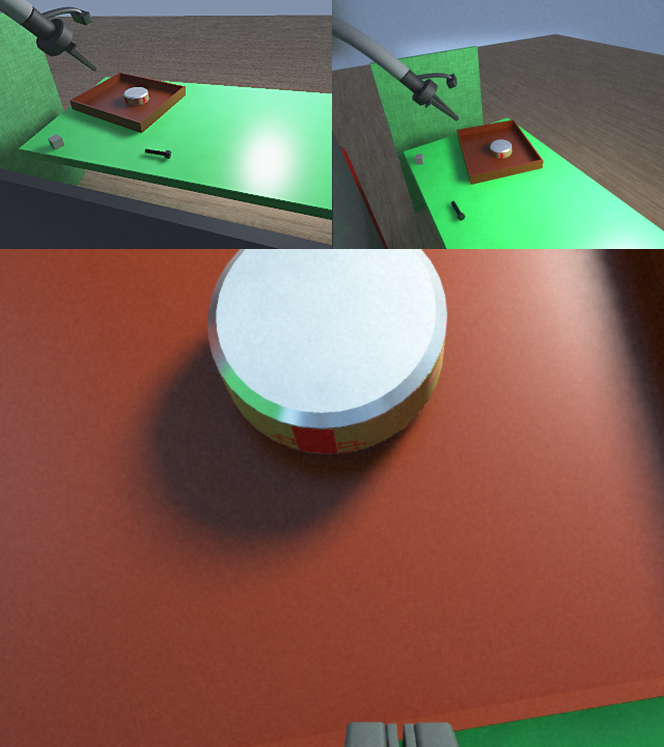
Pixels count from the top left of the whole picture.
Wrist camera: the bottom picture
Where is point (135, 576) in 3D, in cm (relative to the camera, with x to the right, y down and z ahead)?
(-7.2, 2.9, 31.0)

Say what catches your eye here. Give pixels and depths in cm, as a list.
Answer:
- tray (295, 570): 30.6 cm
- can (329, 343): 29.2 cm

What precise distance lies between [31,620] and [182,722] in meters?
0.07

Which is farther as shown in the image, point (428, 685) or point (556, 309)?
point (556, 309)

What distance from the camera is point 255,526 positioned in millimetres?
312

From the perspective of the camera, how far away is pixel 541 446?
1.024ft

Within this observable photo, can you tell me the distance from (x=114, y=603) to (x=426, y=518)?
11.8 cm

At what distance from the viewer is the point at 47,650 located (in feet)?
1.00

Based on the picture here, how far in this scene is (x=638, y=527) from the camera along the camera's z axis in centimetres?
30.1

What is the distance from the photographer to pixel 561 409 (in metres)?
0.32

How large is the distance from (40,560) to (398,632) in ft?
0.44

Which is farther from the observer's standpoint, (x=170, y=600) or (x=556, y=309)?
(x=556, y=309)

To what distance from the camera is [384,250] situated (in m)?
0.30

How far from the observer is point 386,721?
0.29 metres

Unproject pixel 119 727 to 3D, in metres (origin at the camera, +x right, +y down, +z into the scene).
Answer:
(-0.074, 0.080, 0.295)

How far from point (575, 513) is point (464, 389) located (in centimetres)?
6.2

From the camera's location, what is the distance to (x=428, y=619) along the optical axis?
298mm
